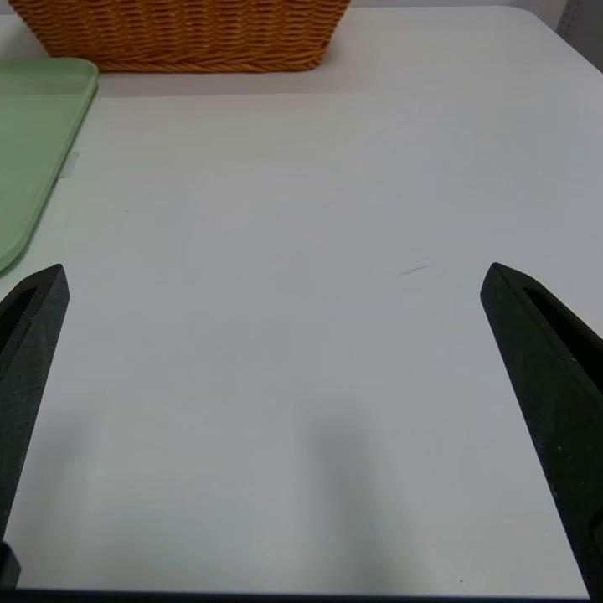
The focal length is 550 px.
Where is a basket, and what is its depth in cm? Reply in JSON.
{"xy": [131, 34], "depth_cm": 42.0}
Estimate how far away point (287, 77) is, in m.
0.436
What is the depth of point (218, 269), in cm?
27.5
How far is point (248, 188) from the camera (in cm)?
32.4
